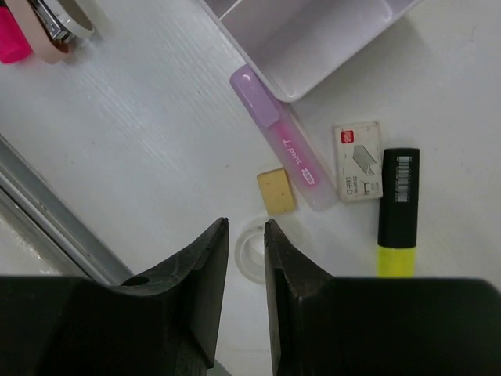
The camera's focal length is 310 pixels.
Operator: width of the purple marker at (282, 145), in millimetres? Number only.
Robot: 24
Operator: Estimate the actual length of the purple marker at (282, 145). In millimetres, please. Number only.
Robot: 123
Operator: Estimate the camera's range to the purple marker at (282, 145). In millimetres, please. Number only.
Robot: 222
